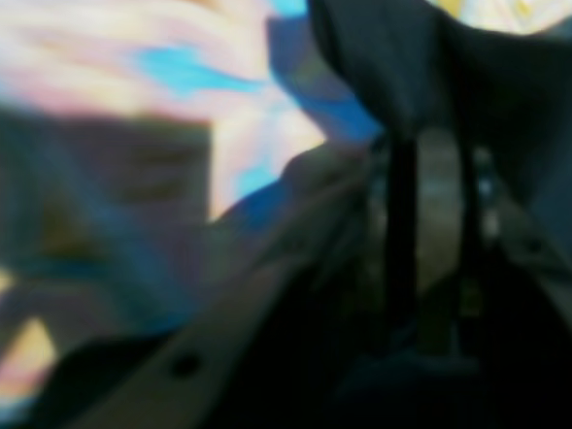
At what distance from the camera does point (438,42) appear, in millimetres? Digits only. 126
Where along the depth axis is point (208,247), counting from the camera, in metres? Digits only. 0.13
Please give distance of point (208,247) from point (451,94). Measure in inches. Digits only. 3
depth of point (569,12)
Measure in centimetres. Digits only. 14
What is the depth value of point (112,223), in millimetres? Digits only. 132
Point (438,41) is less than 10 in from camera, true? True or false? True.
